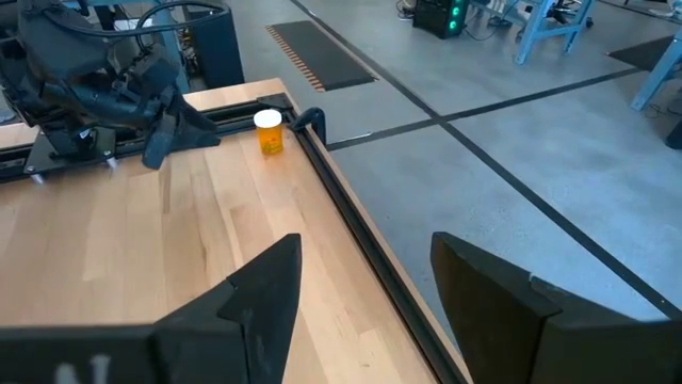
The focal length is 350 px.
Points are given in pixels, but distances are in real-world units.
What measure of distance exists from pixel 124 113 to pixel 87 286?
21.4 centimetres

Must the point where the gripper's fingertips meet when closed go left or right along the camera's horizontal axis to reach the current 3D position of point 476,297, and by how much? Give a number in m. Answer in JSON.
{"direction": "right", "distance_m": 0.021}

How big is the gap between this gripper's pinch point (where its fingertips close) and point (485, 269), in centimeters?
3.9

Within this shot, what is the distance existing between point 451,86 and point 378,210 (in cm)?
125.2

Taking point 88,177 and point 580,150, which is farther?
point 580,150

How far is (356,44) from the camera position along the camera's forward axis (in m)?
2.894

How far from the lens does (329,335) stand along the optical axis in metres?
0.374

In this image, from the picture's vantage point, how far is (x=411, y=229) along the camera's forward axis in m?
1.456

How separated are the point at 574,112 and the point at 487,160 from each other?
0.791m

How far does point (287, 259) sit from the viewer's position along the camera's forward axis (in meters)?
0.083

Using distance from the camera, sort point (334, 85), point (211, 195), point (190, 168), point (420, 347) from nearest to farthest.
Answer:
point (420, 347) → point (211, 195) → point (190, 168) → point (334, 85)

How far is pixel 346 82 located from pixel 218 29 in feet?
2.871

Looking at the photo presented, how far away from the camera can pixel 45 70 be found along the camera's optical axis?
1.056ft

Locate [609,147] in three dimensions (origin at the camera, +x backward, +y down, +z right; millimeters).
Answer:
(-1817, -232, 1441)

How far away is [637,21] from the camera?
9.987ft

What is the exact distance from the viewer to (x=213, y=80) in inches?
89.01

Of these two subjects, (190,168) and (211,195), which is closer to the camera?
(211,195)

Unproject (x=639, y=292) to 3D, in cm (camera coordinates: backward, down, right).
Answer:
(-122.6, 36.6, 108.3)

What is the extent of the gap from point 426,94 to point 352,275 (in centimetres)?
204.0

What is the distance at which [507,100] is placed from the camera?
2.189 meters

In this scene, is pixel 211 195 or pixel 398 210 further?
pixel 398 210

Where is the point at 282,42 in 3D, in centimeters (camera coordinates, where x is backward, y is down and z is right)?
(-292.1, -127.0, -48.3)

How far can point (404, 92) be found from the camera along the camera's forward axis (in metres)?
2.299

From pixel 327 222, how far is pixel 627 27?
384.0 centimetres

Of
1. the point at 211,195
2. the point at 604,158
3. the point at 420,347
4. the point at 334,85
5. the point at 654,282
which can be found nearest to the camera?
the point at 420,347

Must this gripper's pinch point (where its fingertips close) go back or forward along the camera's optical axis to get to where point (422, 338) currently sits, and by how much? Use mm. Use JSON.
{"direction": "forward", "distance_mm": 259}

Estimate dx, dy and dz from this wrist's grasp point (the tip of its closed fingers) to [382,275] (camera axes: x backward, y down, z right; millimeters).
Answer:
(-312, 85, 41)
